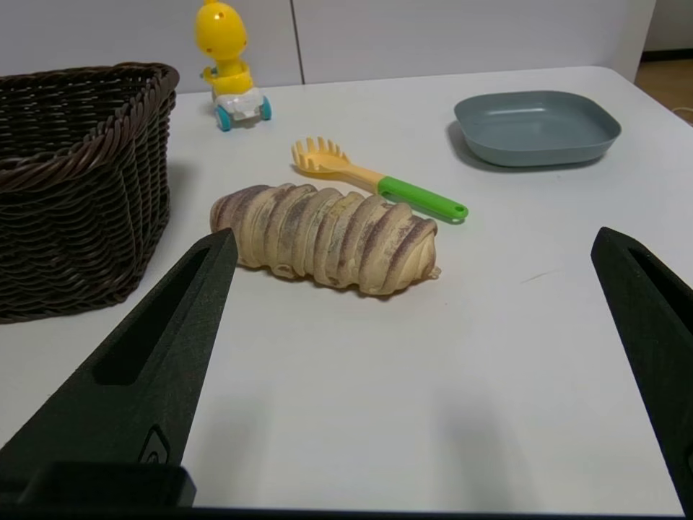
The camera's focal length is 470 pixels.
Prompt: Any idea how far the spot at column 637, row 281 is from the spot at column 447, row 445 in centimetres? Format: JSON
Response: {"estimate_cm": 13.3}

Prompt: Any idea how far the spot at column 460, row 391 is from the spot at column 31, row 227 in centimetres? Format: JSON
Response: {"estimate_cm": 23.2}

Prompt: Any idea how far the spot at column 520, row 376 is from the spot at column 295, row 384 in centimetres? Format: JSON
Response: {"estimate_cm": 11.5}

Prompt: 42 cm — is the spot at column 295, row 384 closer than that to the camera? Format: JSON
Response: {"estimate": true}

